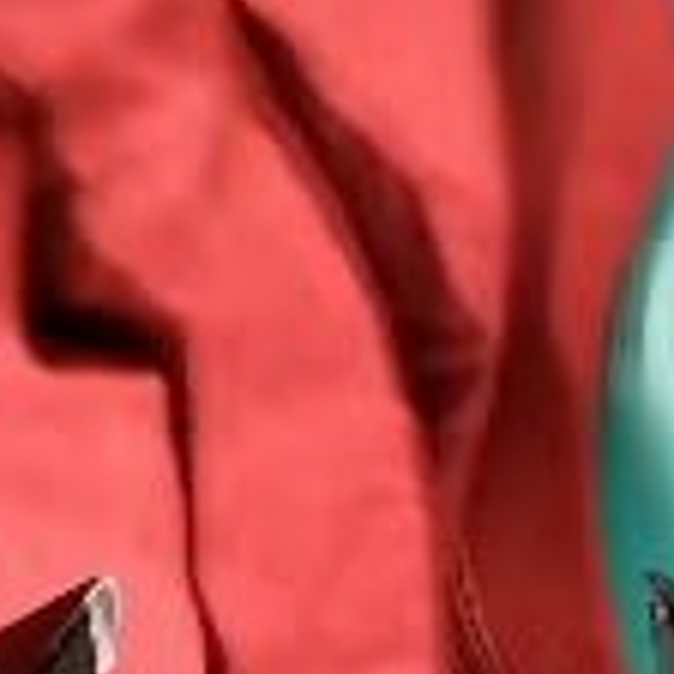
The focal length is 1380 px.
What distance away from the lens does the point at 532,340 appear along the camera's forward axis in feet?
0.69

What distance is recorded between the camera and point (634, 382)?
0.21 meters

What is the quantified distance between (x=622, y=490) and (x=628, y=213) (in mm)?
46

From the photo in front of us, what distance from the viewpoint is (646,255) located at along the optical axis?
205 mm

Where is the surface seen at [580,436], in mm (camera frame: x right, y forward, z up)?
(38, 217, -16)

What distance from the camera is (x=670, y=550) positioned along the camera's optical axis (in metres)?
0.22

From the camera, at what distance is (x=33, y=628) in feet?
0.48

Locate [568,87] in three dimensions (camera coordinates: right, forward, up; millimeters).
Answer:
(32, 194, 35)

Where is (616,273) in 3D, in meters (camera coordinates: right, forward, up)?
(0.042, 0.207, 0.009)

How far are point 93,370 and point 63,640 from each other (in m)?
0.10

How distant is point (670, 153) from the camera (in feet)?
0.65

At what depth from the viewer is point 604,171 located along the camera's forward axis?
7.84 inches

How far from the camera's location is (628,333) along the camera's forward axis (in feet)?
0.69

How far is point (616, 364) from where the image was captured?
21.3cm
